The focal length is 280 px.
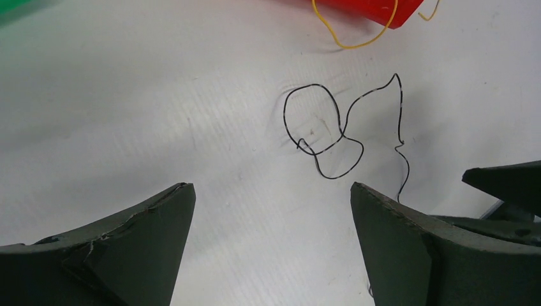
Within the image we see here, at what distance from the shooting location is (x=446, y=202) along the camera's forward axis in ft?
1.170

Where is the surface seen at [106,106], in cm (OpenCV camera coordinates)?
(-11.2, -3.5, 18.3)

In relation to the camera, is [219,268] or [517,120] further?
[517,120]

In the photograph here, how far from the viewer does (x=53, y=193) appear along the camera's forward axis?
0.176 meters

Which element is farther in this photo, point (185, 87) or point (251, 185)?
point (251, 185)

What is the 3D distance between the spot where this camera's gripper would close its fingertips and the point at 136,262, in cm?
7.6

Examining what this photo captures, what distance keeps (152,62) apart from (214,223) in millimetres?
130

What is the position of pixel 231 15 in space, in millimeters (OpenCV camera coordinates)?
(-33, -111, 213)

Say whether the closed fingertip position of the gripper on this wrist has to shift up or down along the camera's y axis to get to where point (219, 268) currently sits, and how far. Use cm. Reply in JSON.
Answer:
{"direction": "down", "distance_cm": 7.4}

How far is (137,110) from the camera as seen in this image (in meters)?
0.192

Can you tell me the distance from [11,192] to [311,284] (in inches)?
9.79

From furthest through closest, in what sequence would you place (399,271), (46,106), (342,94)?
1. (342,94)
2. (46,106)
3. (399,271)

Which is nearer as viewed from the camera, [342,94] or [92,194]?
[92,194]

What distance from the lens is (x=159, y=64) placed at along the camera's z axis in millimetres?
195

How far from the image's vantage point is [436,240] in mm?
72

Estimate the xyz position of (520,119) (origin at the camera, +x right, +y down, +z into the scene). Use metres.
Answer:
(0.387, -0.061, 0.420)

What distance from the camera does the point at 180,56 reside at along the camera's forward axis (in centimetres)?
20.0

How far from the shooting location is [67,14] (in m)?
0.169

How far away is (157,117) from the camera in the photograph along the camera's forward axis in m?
0.198

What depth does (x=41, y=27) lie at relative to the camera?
0.539ft

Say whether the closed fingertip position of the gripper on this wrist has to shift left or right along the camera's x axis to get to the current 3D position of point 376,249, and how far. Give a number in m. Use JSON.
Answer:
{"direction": "right", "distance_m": 0.044}

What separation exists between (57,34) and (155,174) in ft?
0.350

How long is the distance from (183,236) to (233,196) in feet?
0.316

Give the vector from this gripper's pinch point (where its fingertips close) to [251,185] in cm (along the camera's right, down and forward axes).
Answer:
(-1.7, 0.5, 8.5)

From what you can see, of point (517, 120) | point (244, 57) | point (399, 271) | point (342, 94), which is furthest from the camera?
point (517, 120)

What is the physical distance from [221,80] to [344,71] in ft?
0.400
